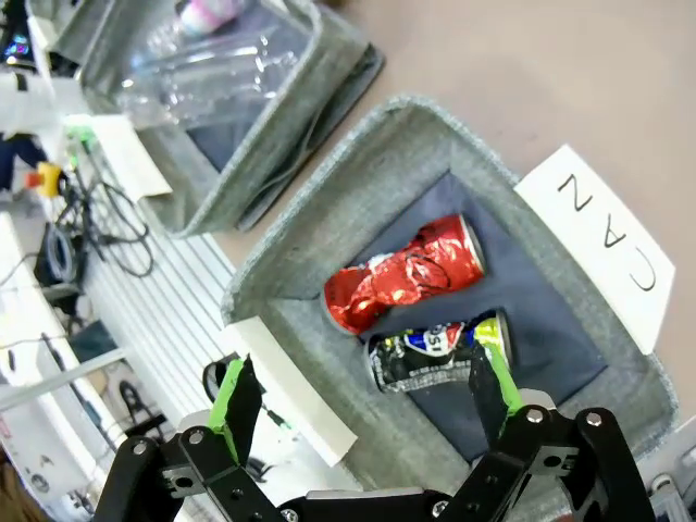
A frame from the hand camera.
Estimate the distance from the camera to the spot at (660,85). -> 22.4 cm
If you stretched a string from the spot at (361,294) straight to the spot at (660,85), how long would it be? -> 31.1 cm
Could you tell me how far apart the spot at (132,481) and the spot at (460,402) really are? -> 28.7 cm
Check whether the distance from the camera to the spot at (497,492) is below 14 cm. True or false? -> True
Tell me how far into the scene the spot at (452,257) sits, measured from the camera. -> 29.1 cm
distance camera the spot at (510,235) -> 28.9 cm
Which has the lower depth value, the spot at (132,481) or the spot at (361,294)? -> The spot at (132,481)
